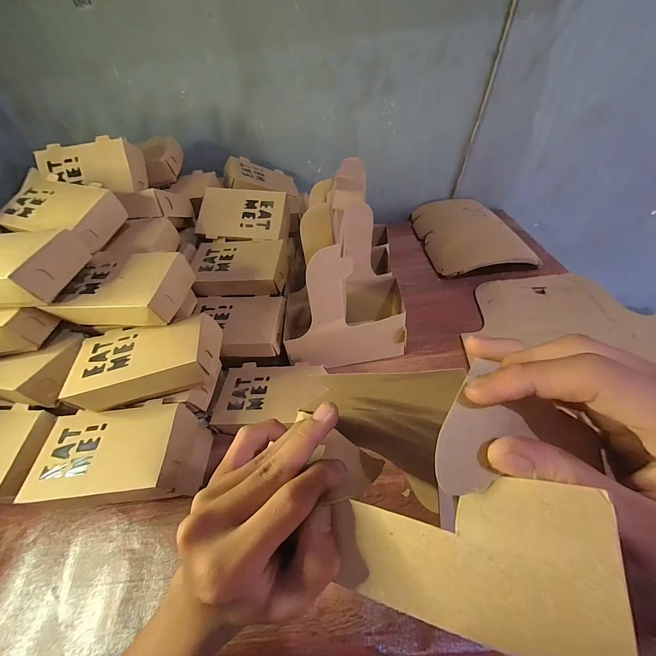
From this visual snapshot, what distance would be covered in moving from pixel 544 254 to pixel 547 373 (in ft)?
2.170

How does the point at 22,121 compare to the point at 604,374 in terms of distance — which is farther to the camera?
the point at 22,121

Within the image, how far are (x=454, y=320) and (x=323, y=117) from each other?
52.9 centimetres

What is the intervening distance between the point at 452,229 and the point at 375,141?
0.270 metres

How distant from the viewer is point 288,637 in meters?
0.288

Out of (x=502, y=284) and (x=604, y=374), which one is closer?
(x=604, y=374)

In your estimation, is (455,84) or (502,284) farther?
(455,84)

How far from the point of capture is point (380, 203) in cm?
80.5

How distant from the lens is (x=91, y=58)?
2.007ft

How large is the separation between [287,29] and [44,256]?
1.965ft

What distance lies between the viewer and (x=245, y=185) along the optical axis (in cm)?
62.1

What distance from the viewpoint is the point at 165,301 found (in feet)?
1.206

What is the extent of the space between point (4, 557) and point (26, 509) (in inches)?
2.09

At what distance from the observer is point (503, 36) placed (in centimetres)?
60.5

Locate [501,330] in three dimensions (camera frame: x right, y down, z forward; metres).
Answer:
(0.290, 0.004, 0.518)

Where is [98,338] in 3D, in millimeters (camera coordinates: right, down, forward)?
(-284, 14, 383)

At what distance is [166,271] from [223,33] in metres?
0.539

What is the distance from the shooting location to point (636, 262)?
3.605 ft

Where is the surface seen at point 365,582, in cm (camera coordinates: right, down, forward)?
(1.8, 12.4, 15.1)

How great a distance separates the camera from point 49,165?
0.499m

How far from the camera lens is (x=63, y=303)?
0.358 metres

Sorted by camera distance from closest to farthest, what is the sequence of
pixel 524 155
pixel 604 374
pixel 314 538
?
pixel 604 374 → pixel 314 538 → pixel 524 155

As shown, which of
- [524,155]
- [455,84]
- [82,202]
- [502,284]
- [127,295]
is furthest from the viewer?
[524,155]
